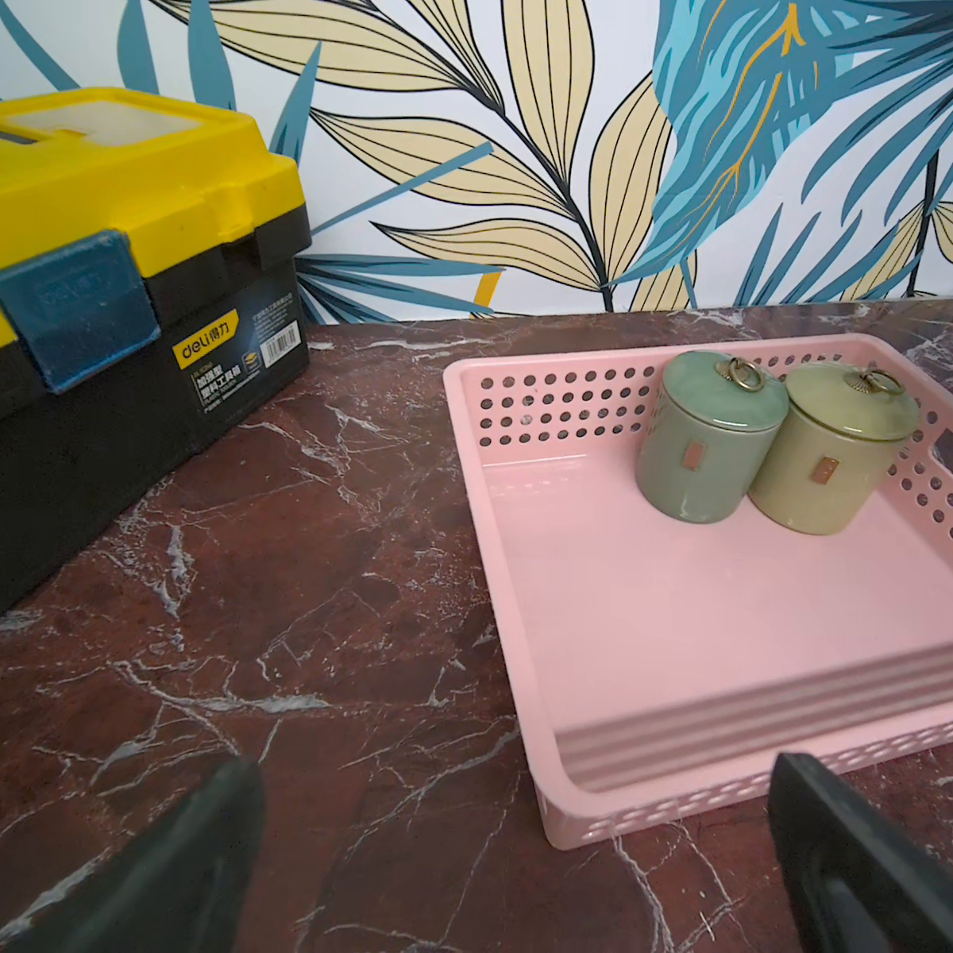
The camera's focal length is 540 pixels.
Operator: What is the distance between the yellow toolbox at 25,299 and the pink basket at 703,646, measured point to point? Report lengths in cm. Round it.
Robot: 38 centimeters
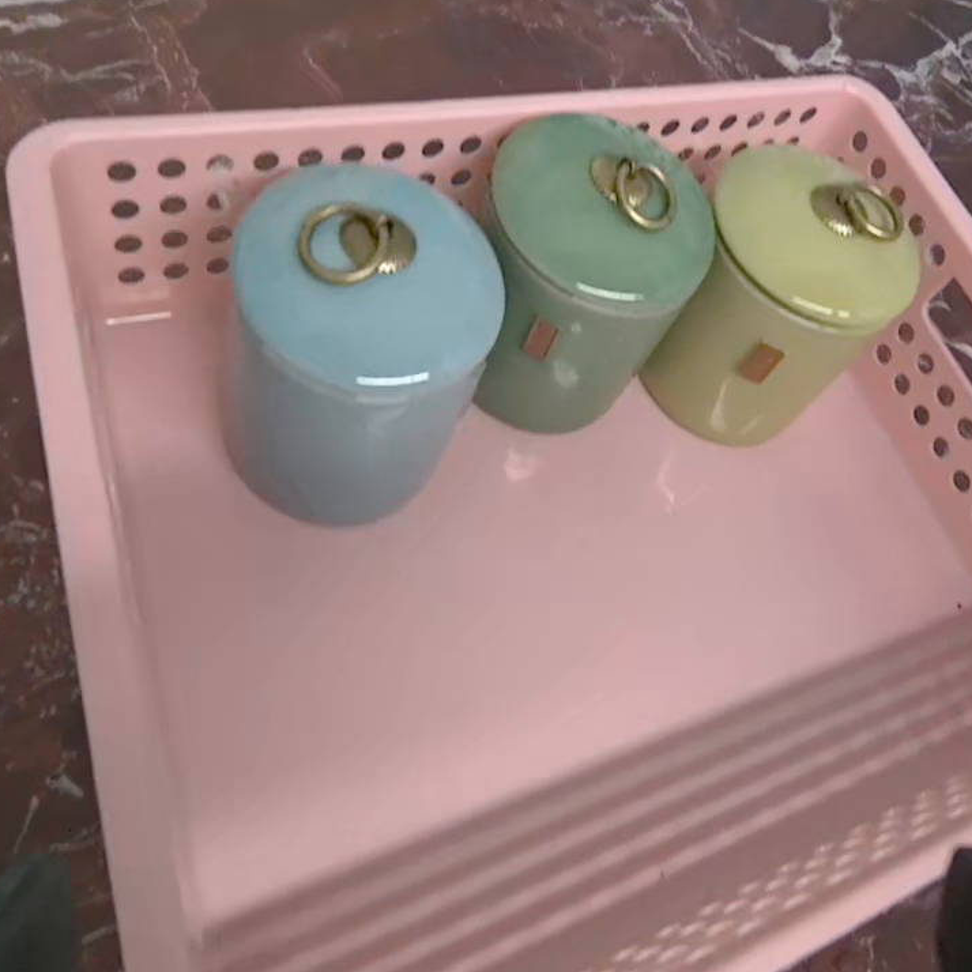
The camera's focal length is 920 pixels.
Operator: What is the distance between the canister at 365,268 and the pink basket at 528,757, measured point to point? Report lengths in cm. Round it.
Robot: 15 centimeters
